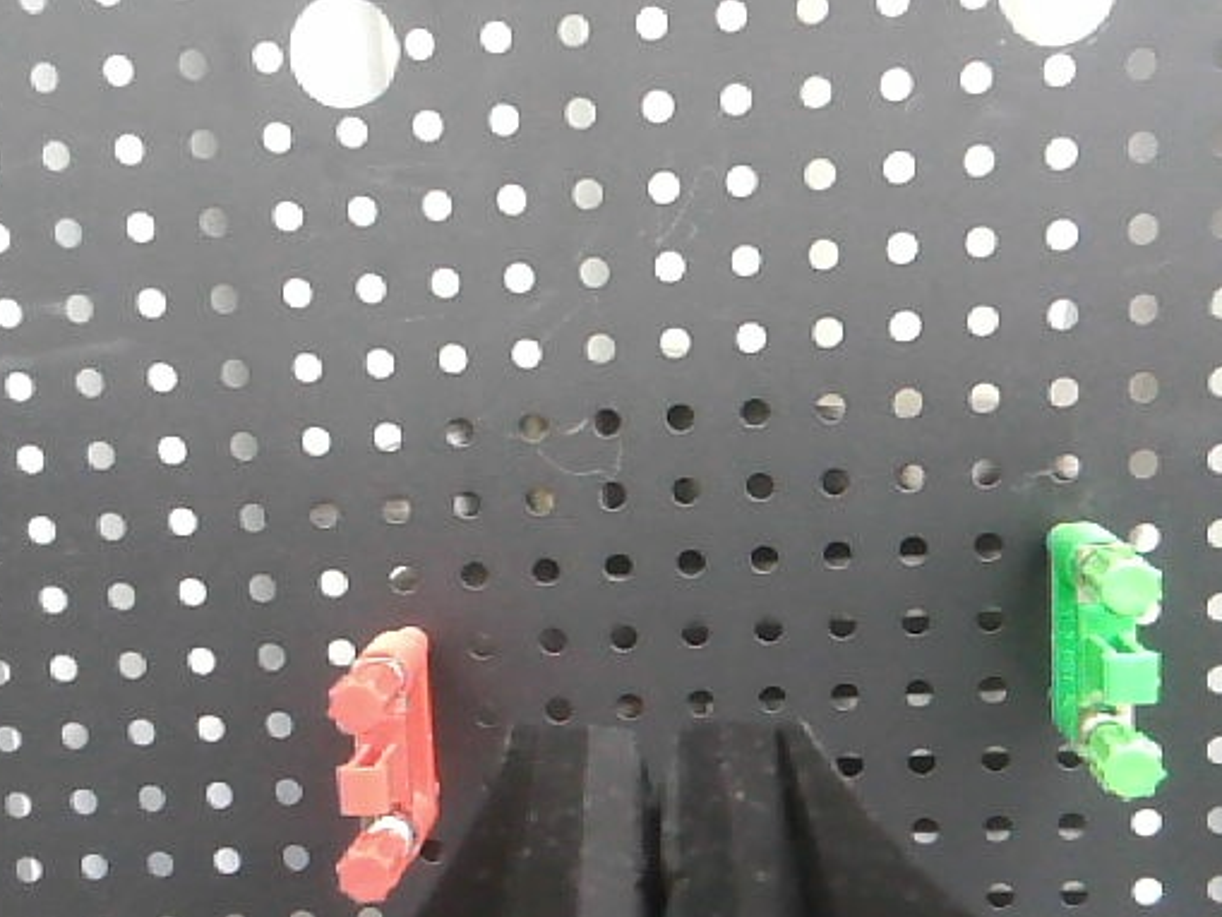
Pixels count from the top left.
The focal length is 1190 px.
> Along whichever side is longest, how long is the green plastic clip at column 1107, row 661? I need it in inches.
2.1 in.
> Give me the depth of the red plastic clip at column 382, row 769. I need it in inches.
9.3 in.
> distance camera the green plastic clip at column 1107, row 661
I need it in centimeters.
23.1 cm.
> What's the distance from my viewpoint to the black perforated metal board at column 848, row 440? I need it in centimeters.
25.7 cm.
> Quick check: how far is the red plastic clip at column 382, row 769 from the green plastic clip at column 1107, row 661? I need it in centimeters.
14.3 cm.
